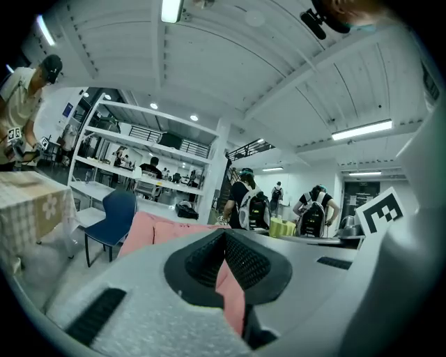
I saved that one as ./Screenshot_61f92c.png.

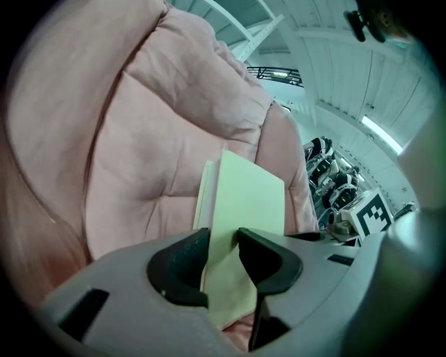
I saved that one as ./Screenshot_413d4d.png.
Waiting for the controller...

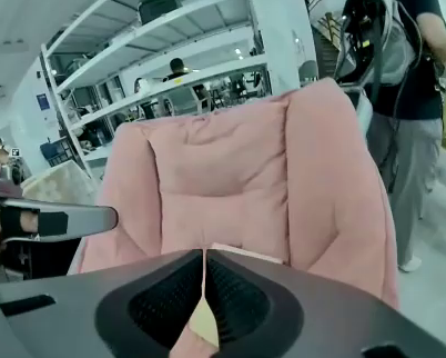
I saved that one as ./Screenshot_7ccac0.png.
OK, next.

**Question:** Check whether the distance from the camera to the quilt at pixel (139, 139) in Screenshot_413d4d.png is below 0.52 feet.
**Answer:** yes

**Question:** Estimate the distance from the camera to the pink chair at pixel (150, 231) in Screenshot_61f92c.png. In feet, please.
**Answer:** roughly 1.6 feet

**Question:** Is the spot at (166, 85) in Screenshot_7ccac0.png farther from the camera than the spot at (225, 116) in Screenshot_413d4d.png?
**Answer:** yes

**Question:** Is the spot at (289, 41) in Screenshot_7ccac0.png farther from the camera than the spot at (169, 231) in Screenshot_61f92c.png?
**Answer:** yes

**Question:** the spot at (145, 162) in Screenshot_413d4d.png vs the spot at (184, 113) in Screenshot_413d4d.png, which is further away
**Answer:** the spot at (184, 113) in Screenshot_413d4d.png

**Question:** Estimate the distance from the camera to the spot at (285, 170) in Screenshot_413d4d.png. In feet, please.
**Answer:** roughly 0.9 feet

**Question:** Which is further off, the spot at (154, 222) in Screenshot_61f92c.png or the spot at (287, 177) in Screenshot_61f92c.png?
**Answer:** the spot at (287, 177) in Screenshot_61f92c.png

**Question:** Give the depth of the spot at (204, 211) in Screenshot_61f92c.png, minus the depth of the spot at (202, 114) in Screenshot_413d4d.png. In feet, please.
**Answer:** 5.0 feet

